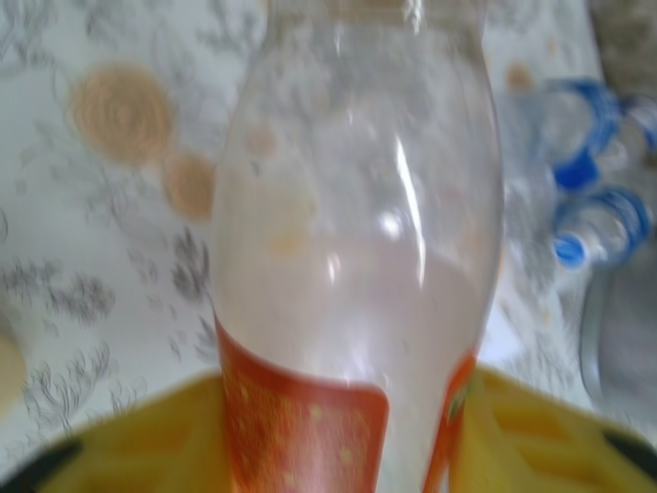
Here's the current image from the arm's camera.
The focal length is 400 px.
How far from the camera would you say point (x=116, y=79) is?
That's 6.4 inches.
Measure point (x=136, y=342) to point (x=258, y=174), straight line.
~5.6 inches
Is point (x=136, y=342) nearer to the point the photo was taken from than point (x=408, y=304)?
no
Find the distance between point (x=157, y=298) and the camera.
Estimated at 6.9 inches.
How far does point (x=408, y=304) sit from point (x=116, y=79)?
~6.4 inches
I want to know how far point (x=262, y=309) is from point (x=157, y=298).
~5.3 inches
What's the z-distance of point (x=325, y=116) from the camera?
Roughly 2.4 inches.
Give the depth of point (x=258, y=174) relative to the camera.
Roughly 2.5 inches from the viewpoint.
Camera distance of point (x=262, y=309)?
Point (x=262, y=309) sits about 2.4 inches away.
